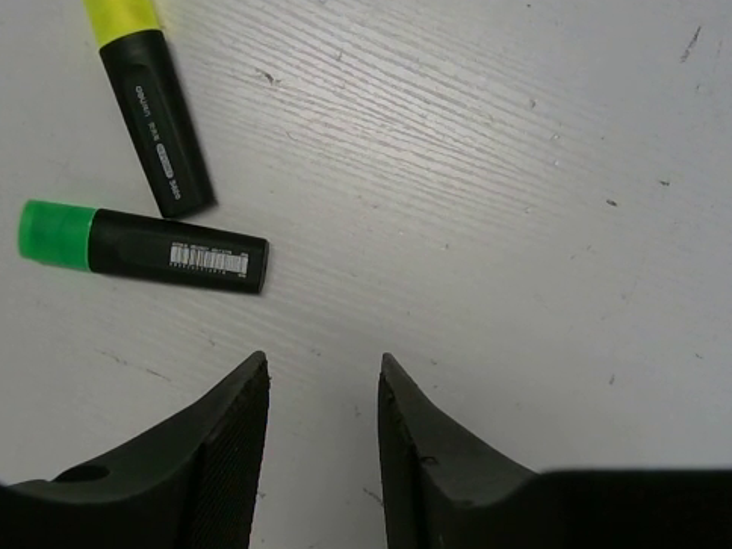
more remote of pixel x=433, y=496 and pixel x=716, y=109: Pixel x=716, y=109.
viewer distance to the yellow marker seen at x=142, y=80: 24 cm.
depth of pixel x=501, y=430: 25 cm.
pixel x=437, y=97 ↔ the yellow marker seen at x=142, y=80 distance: 12 cm.
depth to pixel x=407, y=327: 25 cm.
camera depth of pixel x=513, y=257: 25 cm.
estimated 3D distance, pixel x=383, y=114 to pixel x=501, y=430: 14 cm.
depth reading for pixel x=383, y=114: 25 cm.
